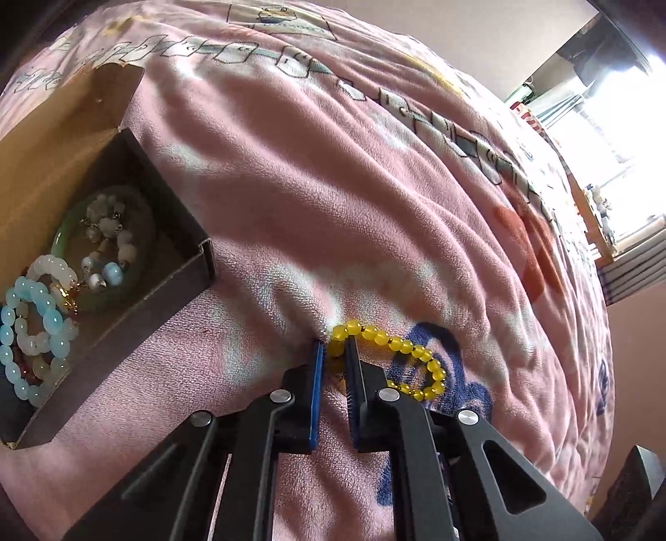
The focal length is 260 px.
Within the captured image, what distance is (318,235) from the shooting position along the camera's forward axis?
0.130 metres

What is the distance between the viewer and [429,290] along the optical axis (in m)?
0.148

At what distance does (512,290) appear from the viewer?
18.0 centimetres

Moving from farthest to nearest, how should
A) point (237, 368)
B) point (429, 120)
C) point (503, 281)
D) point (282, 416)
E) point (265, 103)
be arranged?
1. point (429, 120)
2. point (503, 281)
3. point (265, 103)
4. point (237, 368)
5. point (282, 416)

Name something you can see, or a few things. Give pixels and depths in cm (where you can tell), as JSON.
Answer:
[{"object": "open cardboard box", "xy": [137, 300]}, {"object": "yellow bead bracelet", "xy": [400, 348]}, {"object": "pink blanket", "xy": [375, 175], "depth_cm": 14.0}, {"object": "green bangle", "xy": [66, 234]}]

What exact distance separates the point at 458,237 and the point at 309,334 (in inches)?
5.01

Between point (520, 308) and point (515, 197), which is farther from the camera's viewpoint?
point (515, 197)

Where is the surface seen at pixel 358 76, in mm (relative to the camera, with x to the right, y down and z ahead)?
(30, -235, 215)

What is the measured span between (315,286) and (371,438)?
0.262 ft

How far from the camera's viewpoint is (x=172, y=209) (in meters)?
0.086

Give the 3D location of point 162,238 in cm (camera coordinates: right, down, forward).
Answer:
(-8.6, -2.4, 10.9)

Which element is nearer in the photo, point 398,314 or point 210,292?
point 210,292

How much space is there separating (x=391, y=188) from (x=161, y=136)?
0.503 feet

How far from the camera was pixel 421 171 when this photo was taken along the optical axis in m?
0.181

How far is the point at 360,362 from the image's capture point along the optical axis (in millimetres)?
101

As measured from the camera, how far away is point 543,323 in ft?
0.697

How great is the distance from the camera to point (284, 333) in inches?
4.62

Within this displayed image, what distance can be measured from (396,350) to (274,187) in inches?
4.29
